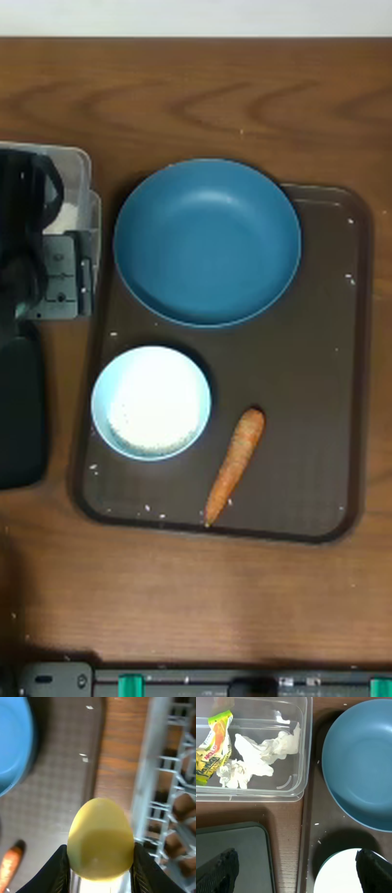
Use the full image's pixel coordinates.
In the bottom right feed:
Along the approach direction, how far is the yellow-green wrapper located at (x=203, y=749) past the fingertips, in centimeters? Tell me briefly.

About 19.5 centimeters.

Q: how far are the fingertips from the white bowl located at (x=342, y=871), in centimeters? Tell me briefly.

Roughly 21.3 centimeters.

For the next grasp on the yellow-green wrapper located at (x=203, y=749), shift left or shift right? Tell me briefly.

That's left.

